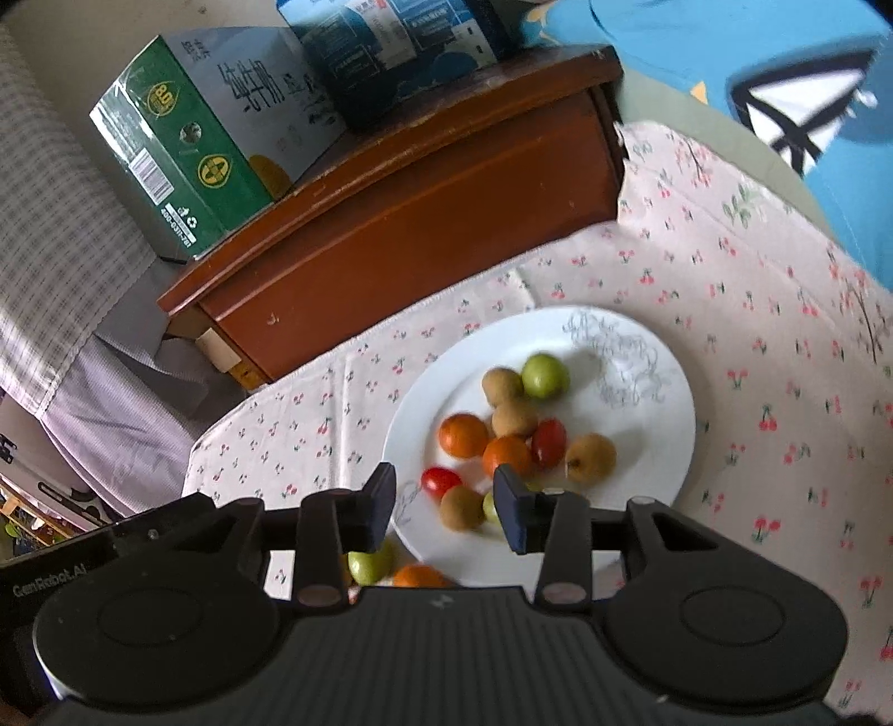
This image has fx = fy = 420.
the orange fruit at (463, 434) how wide
Use inches. Number only. Answer: 1.3
Give an estimate of the distance between the kiwi at (460, 505) and the green fruit at (544, 374). Use inches. Number only. Answer: 3.8
Determine whether the green fruit at (544, 374) is narrower than 2.3 in. Answer: yes
